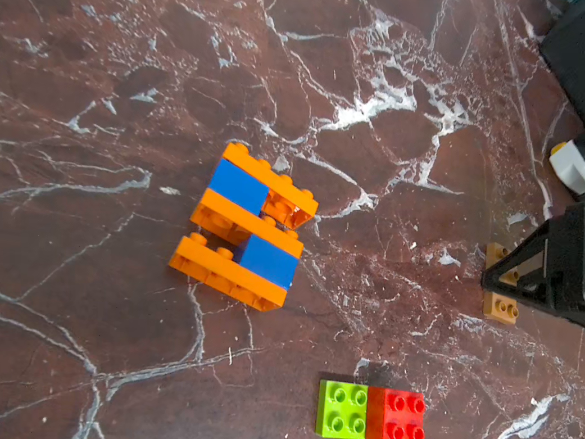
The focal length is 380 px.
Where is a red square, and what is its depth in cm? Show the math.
Pixel: (396, 408)
Edge pixels: (367, 416), (422, 420)
Size in the image = sqrt((422 - 367)^2 + (420 - 416)^2) = 55 px
Real size ≈ 3.6 cm
Depth = focal length * real size / size in the image = 380 * 3.6 / 55 = 24.9 cm
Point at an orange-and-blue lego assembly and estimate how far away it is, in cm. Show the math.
Pixel: (250, 200)
Edge pixels: (200, 202), (301, 253)
Size in the image = sqrt((301 - 200)^2 + (253 - 202)^2) = 113 px
Real size ≈ 6.3 cm
Depth = focal length * real size / size in the image = 380 * 6.3 / 113 = 21.2 cm
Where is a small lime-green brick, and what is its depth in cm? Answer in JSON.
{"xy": [344, 399], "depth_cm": 23.9}
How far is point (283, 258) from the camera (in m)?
0.218
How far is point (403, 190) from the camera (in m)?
0.316
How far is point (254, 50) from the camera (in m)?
0.273
